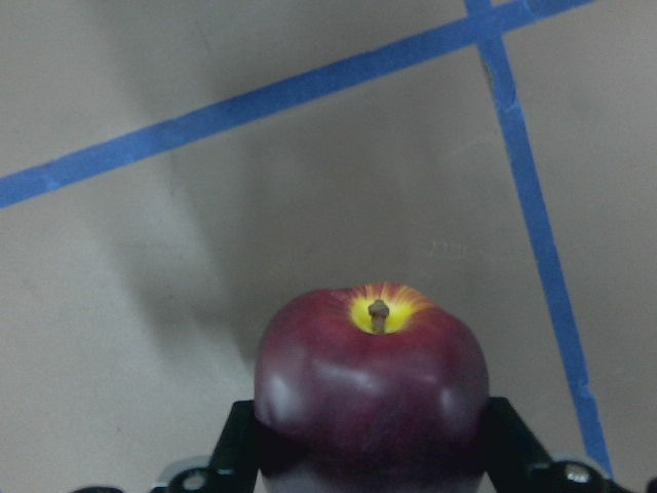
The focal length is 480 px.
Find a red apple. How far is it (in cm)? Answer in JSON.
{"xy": [371, 400], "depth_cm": 12.9}
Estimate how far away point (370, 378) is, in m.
0.131
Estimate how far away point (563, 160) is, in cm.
19.2
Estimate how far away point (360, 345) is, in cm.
13.8
